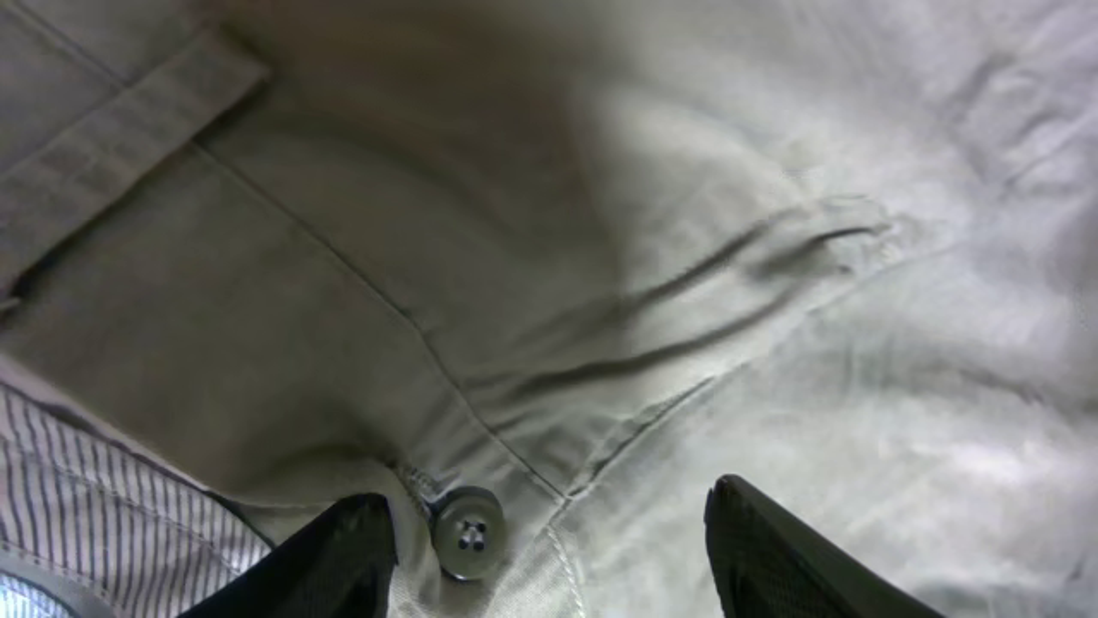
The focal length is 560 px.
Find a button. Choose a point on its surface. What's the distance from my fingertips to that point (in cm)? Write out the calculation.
Where the fingertips would meet: at (547, 507), depth ≈ 9.5 cm
Button: at (470, 524), depth ≈ 12.0 cm
Ahead = object depth − fingertip depth = 12.0 − 9.5 = 2.5 cm
Right of the fingertips ≈ -1.7 cm
Down from the fingertips ≈ 1.3 cm
Distance = √(ahead² + right² + down²) = √(2.5² + (-1.7)² + 1.3²) = 3.3 cm
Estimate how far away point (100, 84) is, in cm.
8.1
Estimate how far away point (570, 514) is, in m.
0.13
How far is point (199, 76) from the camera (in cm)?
8.7
